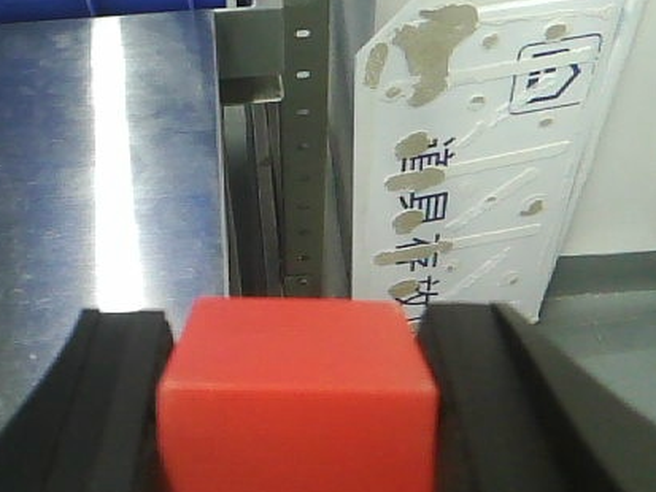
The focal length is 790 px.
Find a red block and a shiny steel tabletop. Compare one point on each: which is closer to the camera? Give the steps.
Red block: pixel (297, 429), depth ≈ 9.0 cm
Shiny steel tabletop: pixel (105, 126), depth ≈ 43.7 cm
Comparison: 9.0 < 43.7
Answer: red block
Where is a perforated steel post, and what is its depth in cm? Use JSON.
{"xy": [302, 30], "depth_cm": 70.5}
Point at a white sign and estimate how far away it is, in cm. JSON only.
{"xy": [501, 143], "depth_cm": 92.0}
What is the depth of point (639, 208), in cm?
109.6
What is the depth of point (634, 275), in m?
1.220
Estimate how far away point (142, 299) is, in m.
0.358
